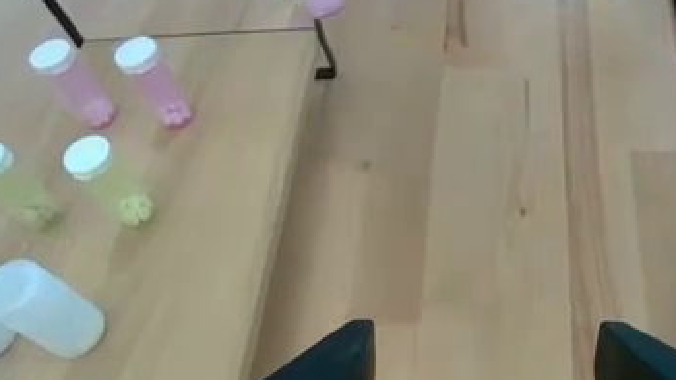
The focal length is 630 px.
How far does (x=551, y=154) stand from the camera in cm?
44.1

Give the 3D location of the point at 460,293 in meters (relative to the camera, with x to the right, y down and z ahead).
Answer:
(0.078, 0.066, 0.391)

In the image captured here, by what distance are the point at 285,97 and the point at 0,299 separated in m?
0.221

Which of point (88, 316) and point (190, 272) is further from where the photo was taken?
point (190, 272)

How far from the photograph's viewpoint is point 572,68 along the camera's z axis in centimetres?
48.6

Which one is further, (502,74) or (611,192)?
(502,74)

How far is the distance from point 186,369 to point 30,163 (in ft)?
0.711

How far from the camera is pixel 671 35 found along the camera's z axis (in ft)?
1.600

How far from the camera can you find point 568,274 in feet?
1.254

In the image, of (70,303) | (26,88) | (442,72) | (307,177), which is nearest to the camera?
(70,303)

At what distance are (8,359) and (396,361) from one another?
0.225 metres

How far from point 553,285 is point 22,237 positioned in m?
0.346

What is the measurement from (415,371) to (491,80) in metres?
0.247

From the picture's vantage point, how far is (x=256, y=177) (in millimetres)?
427

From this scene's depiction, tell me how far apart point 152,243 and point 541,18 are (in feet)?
1.175

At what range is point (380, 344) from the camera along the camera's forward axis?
383 millimetres

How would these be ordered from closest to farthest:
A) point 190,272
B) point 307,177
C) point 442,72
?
point 190,272, point 307,177, point 442,72

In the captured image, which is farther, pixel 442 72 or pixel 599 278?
pixel 442 72

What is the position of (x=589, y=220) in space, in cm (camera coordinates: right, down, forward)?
(16.9, 1.9, 40.3)

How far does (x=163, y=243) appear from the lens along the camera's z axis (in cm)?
41.0

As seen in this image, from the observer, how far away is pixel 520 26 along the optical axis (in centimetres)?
52.6

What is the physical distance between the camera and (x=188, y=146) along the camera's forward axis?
45.5 cm

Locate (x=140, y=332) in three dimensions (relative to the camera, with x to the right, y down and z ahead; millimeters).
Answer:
(-113, 83, 375)
